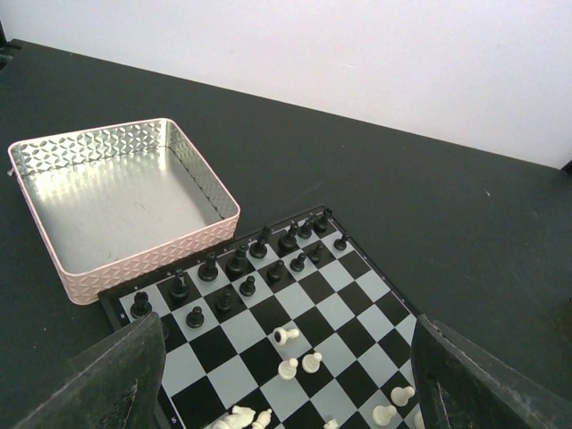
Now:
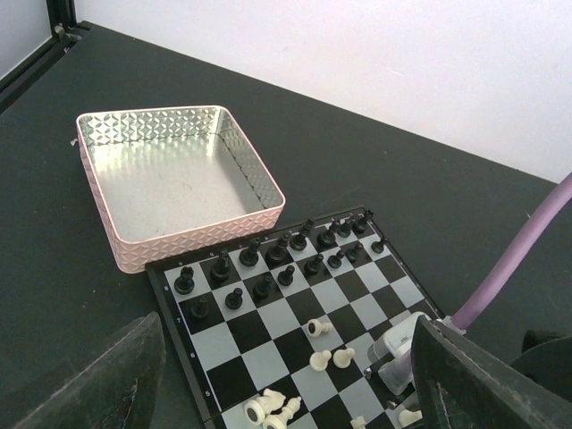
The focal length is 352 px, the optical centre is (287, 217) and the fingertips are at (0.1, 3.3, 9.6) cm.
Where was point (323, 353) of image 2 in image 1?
[290, 361]
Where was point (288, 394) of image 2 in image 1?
[257, 408]
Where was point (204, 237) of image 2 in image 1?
[158, 257]
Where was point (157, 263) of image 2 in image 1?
[111, 290]
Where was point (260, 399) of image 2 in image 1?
[228, 419]
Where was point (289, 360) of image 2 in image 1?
[256, 373]
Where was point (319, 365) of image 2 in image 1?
[288, 374]
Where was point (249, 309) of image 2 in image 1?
[212, 326]
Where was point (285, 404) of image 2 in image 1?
[255, 419]
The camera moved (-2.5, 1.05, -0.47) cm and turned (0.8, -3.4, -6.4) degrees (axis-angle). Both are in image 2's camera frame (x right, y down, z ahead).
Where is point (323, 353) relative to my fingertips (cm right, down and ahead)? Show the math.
In image 1: (290, 361)
Lens distortion: small
With the camera's turn undone = (290, 361) rotated by (-0.8, 3.4, 6.4) degrees = (294, 367)
Shift in x = 294 - 323 = -29 px
Pixels from centre = 294 - 287 = 7 px
Depth = (focal length * move right - pixels from centre * move ahead) / shift = (352 * (-2.5) - 7 * (-0.47)) / (-29) = (-880 - (-3.29)) / (-29) = -876.71 / (-29) = 30.2 cm
Right of the camera = (x - centre x) * depth / focal length = (323 - 287) * 30.2 / 352 = 3.1 cm
Down from the camera = (y - centre y) * depth / focal length = (353 - 217) * 30.2 / 352 = 11.7 cm
From the fingertips = (right, down, depth) - fingertips = (3.1, 11.7, 30.2) - (0.1, 3.3, 9.6) = (3.0, 8.4, 20.6) cm
If I closed now, would that point be between the fingertips? no
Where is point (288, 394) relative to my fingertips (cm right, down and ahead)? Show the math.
In image 1: (257, 408)
Lens distortion: small
With the camera's turn undone = (257, 408) rotated by (-0.8, 3.4, 6.4) degrees = (256, 410)
Shift in x = 256 - 288 = -32 px
Pixels from centre = 256 - 287 = -31 px
Depth = (focal length * move right - pixels from centre * move ahead) / shift = (352 * (-2.5) - (-31) * (-0.47)) / (-32) = (-880 - 14.57) / (-32) = -894.57 / (-32) = 28.0 cm
Right of the camera: about 0.1 cm
Down from the camera: about 14.3 cm
From the fingertips = (right, down, depth) - fingertips = (0.1, 14.3, 28.0) - (0.1, 3.3, 9.6) = (0.0, 11.0, 18.4) cm
If I closed now, would that point be between the fingertips? no
